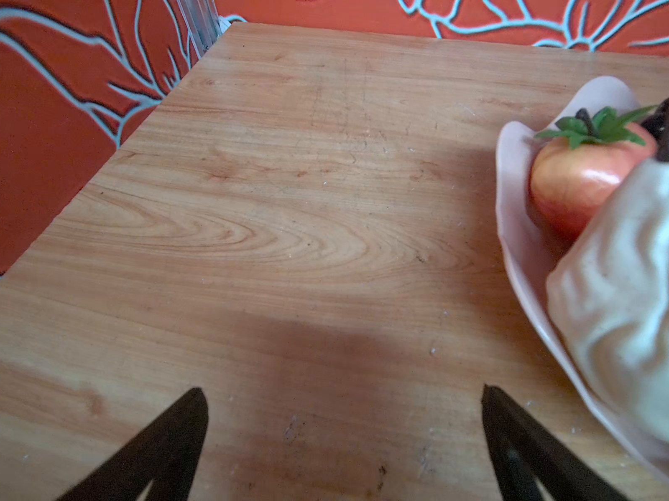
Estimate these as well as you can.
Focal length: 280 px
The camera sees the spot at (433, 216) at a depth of 8.4in.
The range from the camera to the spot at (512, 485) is 3.2in.
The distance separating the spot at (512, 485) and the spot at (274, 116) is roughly 12.0in.
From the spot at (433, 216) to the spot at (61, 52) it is 13.1in.
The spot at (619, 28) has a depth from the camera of 12.8in.
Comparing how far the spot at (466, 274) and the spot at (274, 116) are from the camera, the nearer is the spot at (466, 274).
